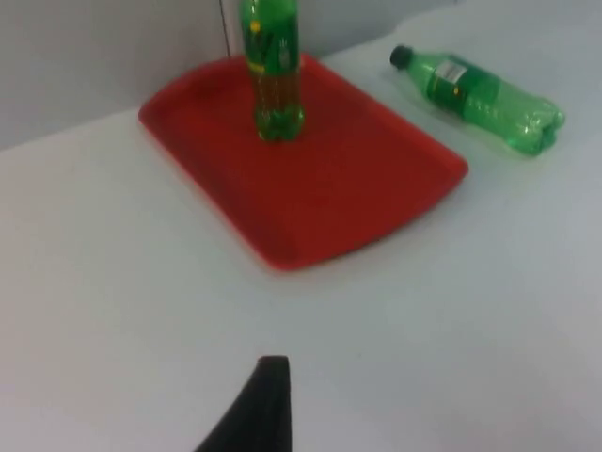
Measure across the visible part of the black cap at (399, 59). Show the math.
Real size ≈ 2.9 cm
Opposite edges: (396, 67), (406, 47)
Size in the image = √((406 - 396)² + (67 - 47)²) = 22 px
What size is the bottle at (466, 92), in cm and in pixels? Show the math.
Real size ≈ 23.5 cm
Opposite edges: (391, 55), (555, 137)
Size in the image = √((555 - 391)² + (137 - 55)²) = 183 px
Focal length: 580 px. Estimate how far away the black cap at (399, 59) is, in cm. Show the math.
Distance from the camera = focal length · real size / size in the image = 580 · 2.9 / 22 = 76.5 cm
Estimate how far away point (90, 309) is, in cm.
53.0
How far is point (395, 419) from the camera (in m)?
0.442
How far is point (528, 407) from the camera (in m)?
0.444
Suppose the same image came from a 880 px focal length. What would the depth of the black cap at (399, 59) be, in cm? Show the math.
Distance from the camera = focal length · real size / size in the image = 880 · 2.9 / 22 = 116.0 cm
